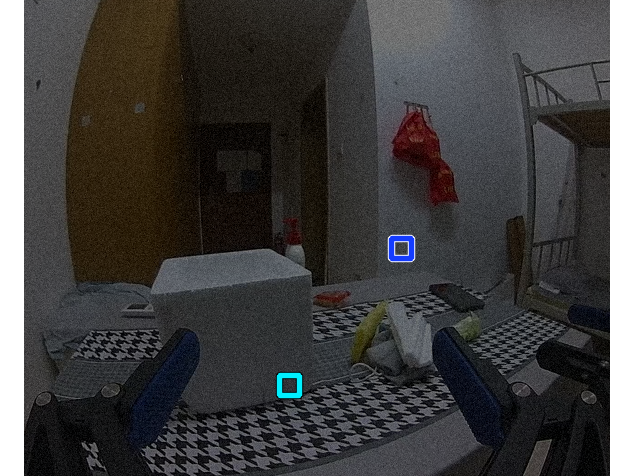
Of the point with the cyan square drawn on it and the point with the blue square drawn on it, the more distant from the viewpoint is the point with the blue square drawn on it.
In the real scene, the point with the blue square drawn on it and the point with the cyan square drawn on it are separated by 152.1 centimetres, point to point.
